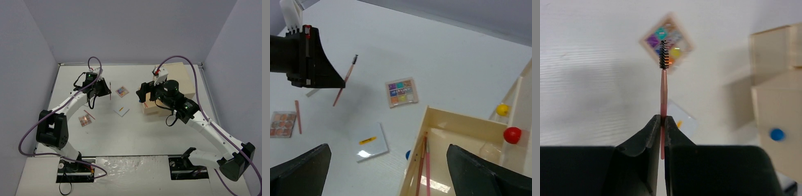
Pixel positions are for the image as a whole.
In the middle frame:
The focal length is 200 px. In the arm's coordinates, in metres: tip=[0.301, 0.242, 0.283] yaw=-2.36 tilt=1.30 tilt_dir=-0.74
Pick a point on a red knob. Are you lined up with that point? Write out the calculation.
Red knob: pixel (512, 134)
Going straight down, the gripper lands at: (407, 178)
Error right in the picture ≈ 0.124 m
Error up in the picture ≈ 0.034 m
Picture right, in the arm's axes = (cos(yaw), sin(yaw)) = (cos(-2.36), sin(-2.36)) = (-0.710, -0.704)
Picture up, in the arm's axes = (-sin(yaw), cos(yaw)) = (0.704, -0.710)
Move = error right * picture right + error up * picture up = 0.124 * (-0.710, -0.704) + 0.034 * (0.704, -0.710) = (-0.064, -0.111) m
Target = tip + move = (0.301, 0.242) + (-0.064, -0.111) = (0.237, 0.131) m
Distance to move = sqrt((-0.064)^2 + (-0.111)^2) = 0.128 m
Lined up (within 0.02 m)? 0.128 >= 0.02, so no
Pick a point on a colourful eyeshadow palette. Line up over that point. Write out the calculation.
Colourful eyeshadow palette: pixel (402, 92)
Going straight down, the gripper lands at: (407, 178)
Error right in the picture ≈ -0.016 m
Error up in the picture ≈ 0.228 m
Picture right, in the arm's axes = (cos(yaw), sin(yaw)) = (cos(-2.36), sin(-2.36)) = (-0.710, -0.704)
Picture up, in the arm's axes = (-sin(yaw), cos(yaw)) = (0.704, -0.710)
Move = error right * picture right + error up * picture up = -0.016 * (-0.710, -0.704) + 0.228 * (0.704, -0.710) = (0.172, -0.151) m
Target = tip + move = (0.301, 0.242) + (0.172, -0.151) = (0.473, 0.091) m
Distance to move = sqrt(0.172^2 + (-0.151)^2) = 0.229 m
Already lined up (within 0.02 m)? 0.229 >= 0.02, so no
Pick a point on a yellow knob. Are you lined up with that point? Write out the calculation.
Yellow knob: pixel (502, 109)
Going straight down, the gripper lands at: (407, 178)
Error right in the picture ≈ 0.154 m
Error up in the picture ≈ 0.104 m
Picture right, in the arm's axes = (cos(yaw), sin(yaw)) = (cos(-2.36), sin(-2.36)) = (-0.710, -0.704)
Picture up, in the arm's axes = (-sin(yaw), cos(yaw)) = (0.704, -0.710)
Move = error right * picture right + error up * picture up = 0.154 * (-0.710, -0.704) + 0.104 * (0.704, -0.710) = (-0.036, -0.182) m
Target = tip + move = (0.301, 0.242) + (-0.036, -0.182) = (0.265, 0.060) m
Distance to move = sqrt((-0.036)^2 + (-0.182)^2) = 0.186 m
Lined up (within 0.02 m)? 0.186 >= 0.02, so no
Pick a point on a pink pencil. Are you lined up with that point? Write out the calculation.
Pink pencil: pixel (298, 116)
Going straight down, the gripper lands at: (407, 178)
Error right in the picture ≈ -0.288 m
Error up in the picture ≈ 0.183 m
Picture right, in the arm's axes = (cos(yaw), sin(yaw)) = (cos(-2.36), sin(-2.36)) = (-0.710, -0.704)
Picture up, in the arm's axes = (-sin(yaw), cos(yaw)) = (0.704, -0.710)
Move = error right * picture right + error up * picture up = -0.288 * (-0.710, -0.704) + 0.183 * (0.704, -0.710) = (0.333, 0.073) m
Target = tip + move = (0.301, 0.242) + (0.333, 0.073) = (0.634, 0.315) m
Distance to move = sqrt(0.333^2 + 0.073^2) = 0.341 m
Lined up (within 0.02 m)? 0.341 >= 0.02, so no
